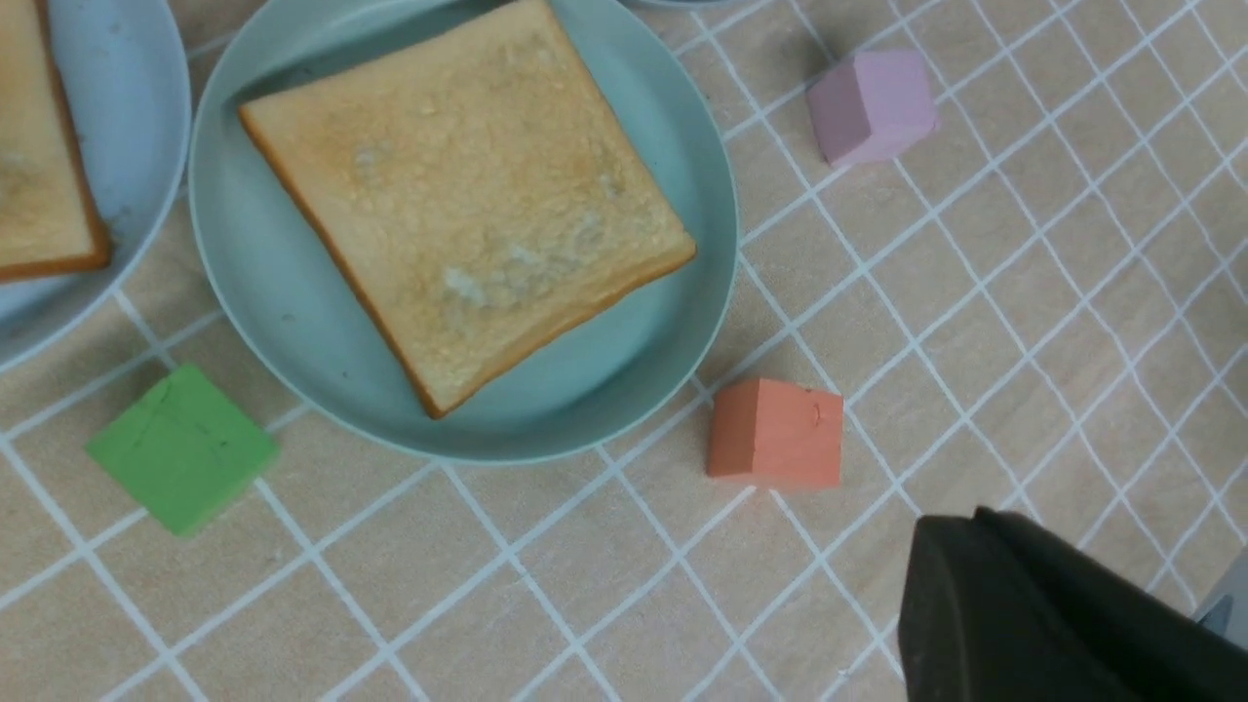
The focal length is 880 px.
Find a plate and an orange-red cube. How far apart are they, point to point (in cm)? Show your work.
Plate: pixel (292, 321), depth: about 28.9 cm
Orange-red cube: pixel (776, 433), depth: about 31.0 cm
Offset across the image: about 16.7 cm
Depth offset = 31.0 - 28.9 = 2.1 cm
Total distance = sqrt(offset across the image^2 + depth offset^2) = sqrt(16.7^2 + 2.1^2) = 16.8 cm
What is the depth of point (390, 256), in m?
0.287
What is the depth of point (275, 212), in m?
0.293
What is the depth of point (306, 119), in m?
0.286
